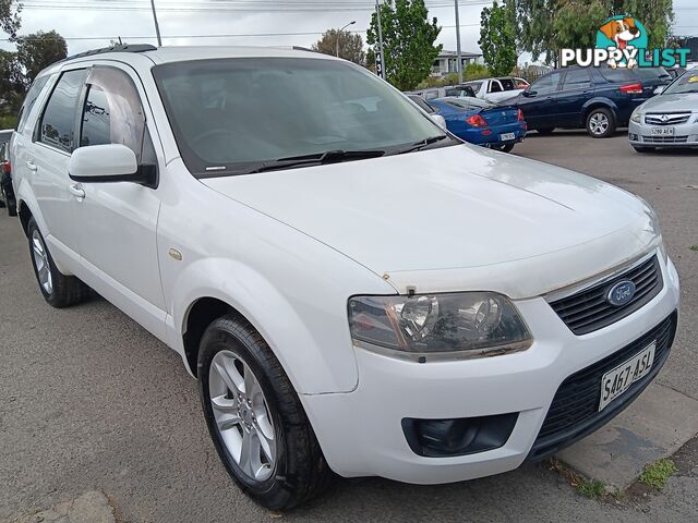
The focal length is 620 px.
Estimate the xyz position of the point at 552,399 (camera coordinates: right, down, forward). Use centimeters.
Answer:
(63, 43, 191)

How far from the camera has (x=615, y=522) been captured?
2.24 metres

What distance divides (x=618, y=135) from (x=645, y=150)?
311 centimetres

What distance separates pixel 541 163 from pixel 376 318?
66.8 inches

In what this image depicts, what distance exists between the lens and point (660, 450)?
2.63 m

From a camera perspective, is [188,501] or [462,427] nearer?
[462,427]

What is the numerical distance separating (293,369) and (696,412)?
2038 mm

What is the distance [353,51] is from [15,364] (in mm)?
67783

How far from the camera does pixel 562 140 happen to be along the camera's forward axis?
14.5 meters

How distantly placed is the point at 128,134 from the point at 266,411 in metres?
1.59

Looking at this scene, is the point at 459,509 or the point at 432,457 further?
the point at 459,509

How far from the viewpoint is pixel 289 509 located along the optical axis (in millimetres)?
2318

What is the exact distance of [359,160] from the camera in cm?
285

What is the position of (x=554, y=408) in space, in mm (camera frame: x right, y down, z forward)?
(655, 467, 1960)

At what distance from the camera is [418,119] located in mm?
3523

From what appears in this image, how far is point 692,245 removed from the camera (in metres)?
5.29

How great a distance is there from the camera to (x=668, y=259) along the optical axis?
2588mm

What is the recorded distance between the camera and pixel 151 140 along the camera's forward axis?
277 cm

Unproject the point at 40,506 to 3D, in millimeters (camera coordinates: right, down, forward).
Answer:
(-1263, 1004, 2521)

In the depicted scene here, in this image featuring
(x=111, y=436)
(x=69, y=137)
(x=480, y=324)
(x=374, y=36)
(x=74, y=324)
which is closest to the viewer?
(x=480, y=324)

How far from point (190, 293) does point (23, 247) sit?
6051 millimetres

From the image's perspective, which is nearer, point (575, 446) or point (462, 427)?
point (462, 427)

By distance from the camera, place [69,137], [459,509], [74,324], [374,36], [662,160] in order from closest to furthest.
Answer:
[459,509]
[69,137]
[74,324]
[662,160]
[374,36]
